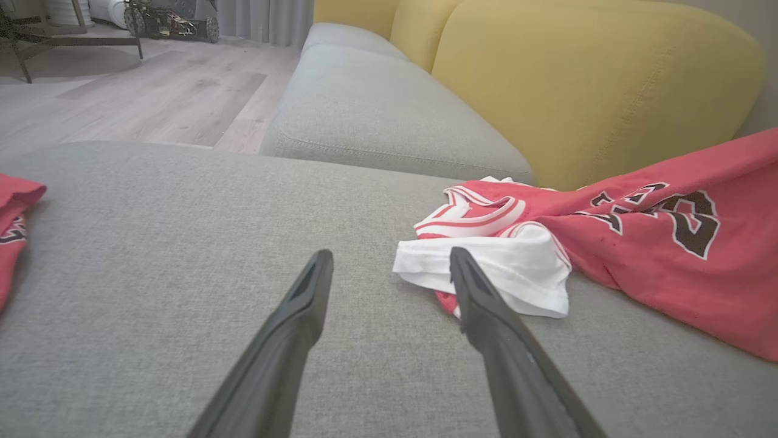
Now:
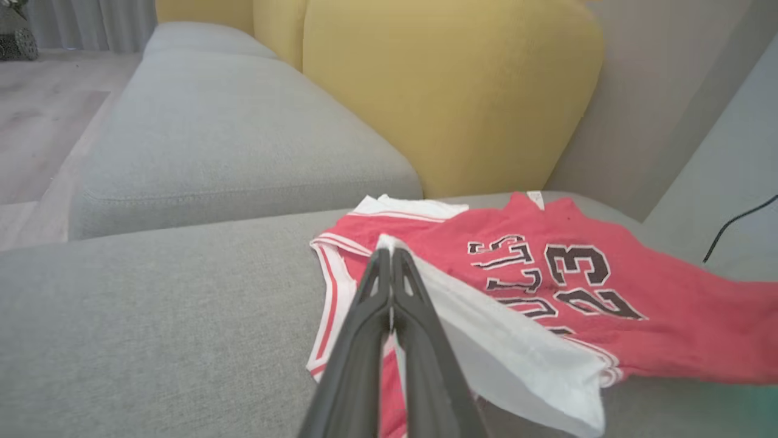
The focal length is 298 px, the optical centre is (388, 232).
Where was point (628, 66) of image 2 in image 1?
out of view
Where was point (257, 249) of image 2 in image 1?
[413, 186]
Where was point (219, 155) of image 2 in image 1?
[375, 124]
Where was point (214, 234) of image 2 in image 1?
[381, 171]
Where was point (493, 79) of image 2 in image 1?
[634, 91]
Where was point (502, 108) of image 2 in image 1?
[638, 120]
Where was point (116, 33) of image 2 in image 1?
[277, 29]
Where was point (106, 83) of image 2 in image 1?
[265, 68]
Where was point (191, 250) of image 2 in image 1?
[368, 176]
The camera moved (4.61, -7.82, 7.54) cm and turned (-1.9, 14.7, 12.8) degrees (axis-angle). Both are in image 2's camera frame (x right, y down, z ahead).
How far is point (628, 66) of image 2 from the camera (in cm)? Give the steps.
Match in image 1: out of view, so can't triangulate
Estimated depth ≈ 56.8 cm
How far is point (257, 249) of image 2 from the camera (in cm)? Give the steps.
Match in image 1: (413, 186)
Lens distortion: small
Without the rotation = (413, 186) rotated by (1.9, -14.7, -12.8) degrees = (324, 179)
Parallax in y = 179 − 249 = -70 px
Pixels from centre = 179 − 232 = -53 px
Depth = (focal length × move down − pixels from centre × move ahead) ÷ parallax = (298 × (-7.82) − (-53) × 7.54) ÷ (-70) = (-2330.36 − (-399.62)) ÷ (-70) = -1930.74 ÷ (-70) = 27.6 cm
